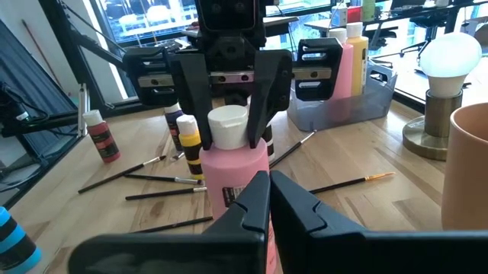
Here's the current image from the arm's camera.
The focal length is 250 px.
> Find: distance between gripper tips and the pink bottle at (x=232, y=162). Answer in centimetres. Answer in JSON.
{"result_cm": 5.6}
